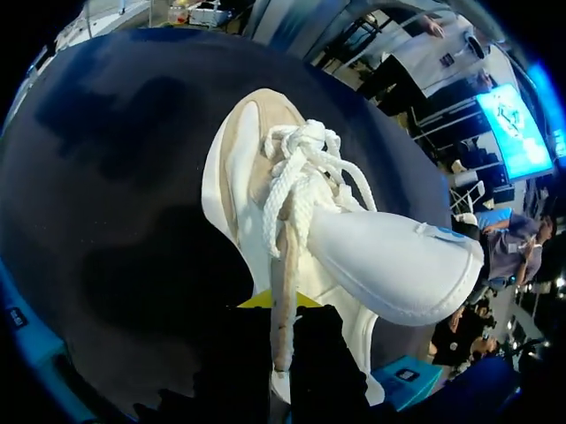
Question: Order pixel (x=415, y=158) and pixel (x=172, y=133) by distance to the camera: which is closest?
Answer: Pretty sure it's pixel (x=172, y=133).

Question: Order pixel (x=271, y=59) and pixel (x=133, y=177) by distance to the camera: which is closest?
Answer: Pretty sure it's pixel (x=133, y=177).

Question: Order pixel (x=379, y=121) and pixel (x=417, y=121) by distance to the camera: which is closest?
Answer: Pretty sure it's pixel (x=379, y=121).

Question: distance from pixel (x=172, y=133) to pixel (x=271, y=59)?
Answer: Around 9.8 inches, point to point.

